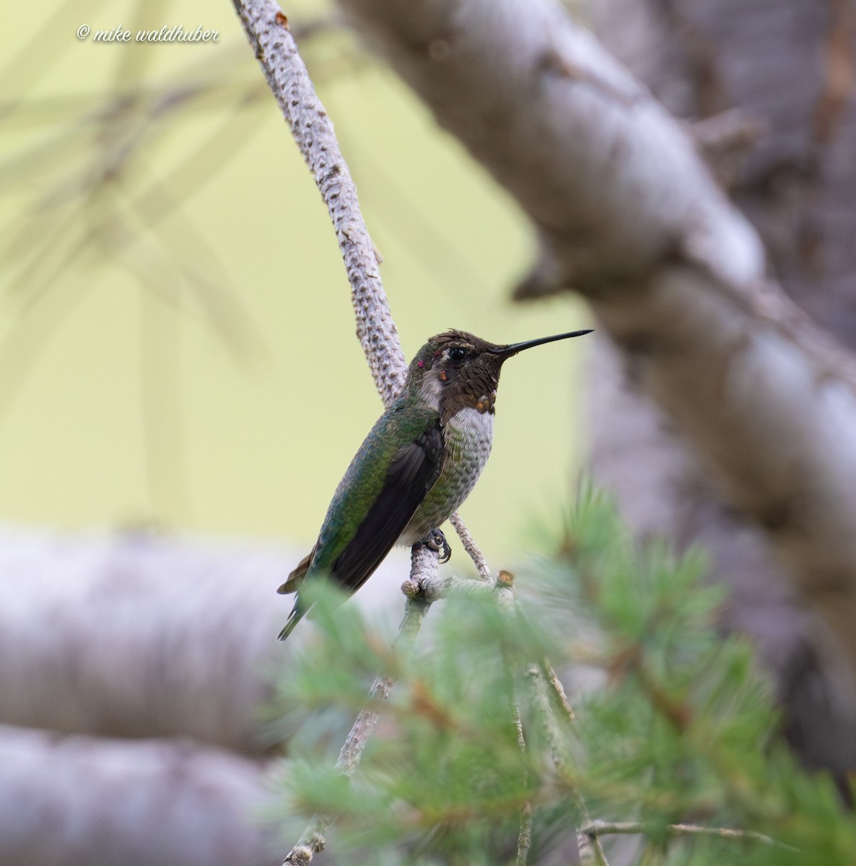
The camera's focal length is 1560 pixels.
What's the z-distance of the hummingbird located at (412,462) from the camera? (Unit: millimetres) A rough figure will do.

274 mm

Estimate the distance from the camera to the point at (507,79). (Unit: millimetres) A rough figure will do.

363 mm

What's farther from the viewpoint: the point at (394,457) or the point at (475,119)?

the point at (475,119)

